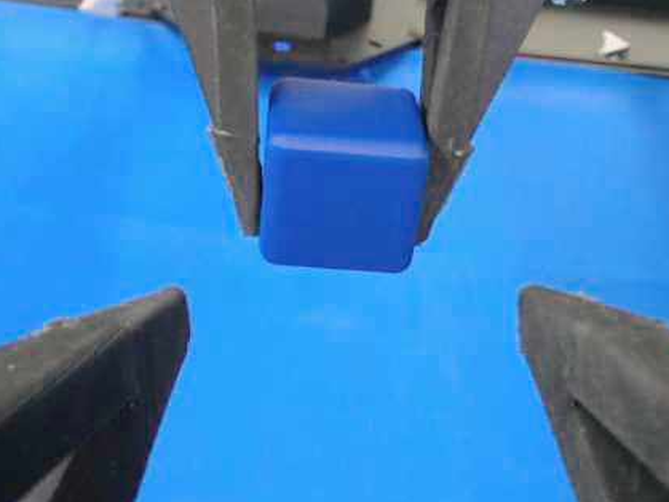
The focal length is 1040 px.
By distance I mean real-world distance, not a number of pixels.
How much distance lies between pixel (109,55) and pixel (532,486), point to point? 43 cm
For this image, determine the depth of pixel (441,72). 24 cm
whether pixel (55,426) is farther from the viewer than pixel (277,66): no
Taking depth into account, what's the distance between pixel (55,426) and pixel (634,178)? 63 cm
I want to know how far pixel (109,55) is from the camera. 73 cm
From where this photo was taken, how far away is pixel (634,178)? 69 cm
